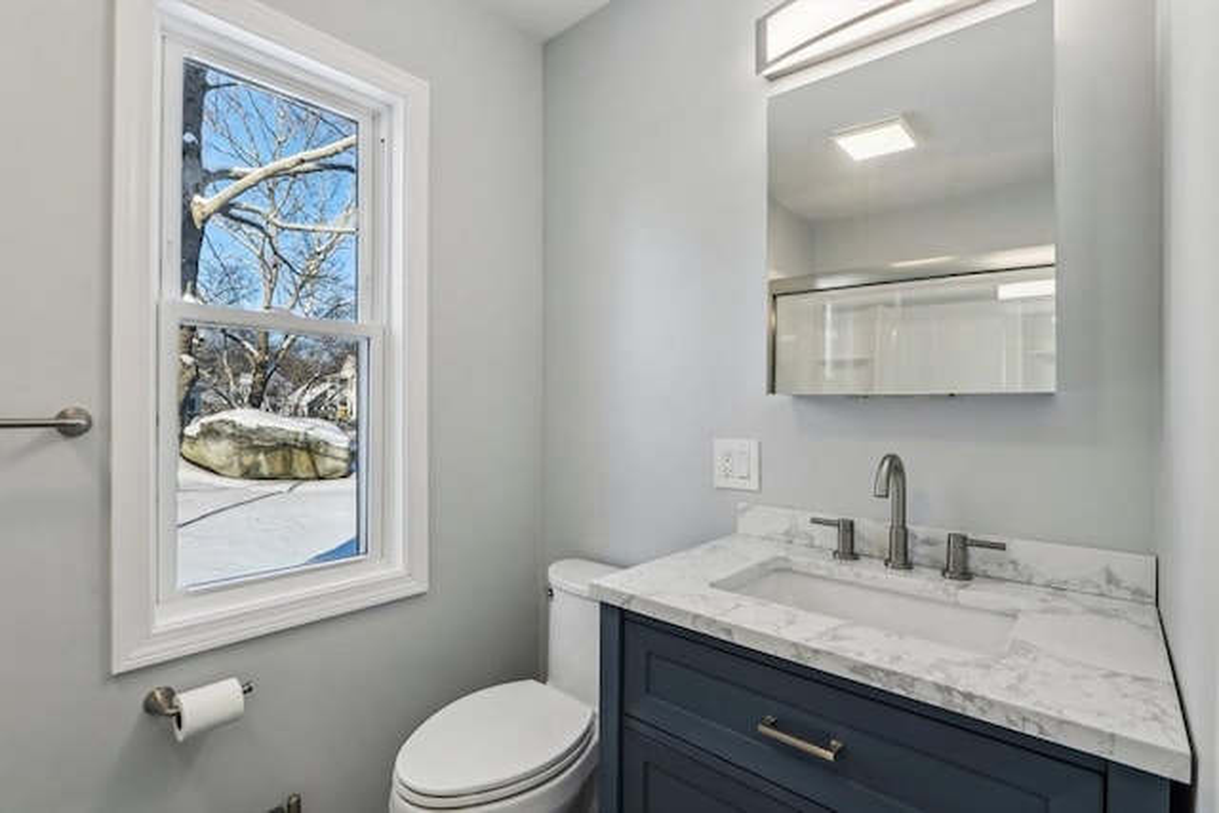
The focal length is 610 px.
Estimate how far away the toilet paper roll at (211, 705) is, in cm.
124.0
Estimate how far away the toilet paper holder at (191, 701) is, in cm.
124.4
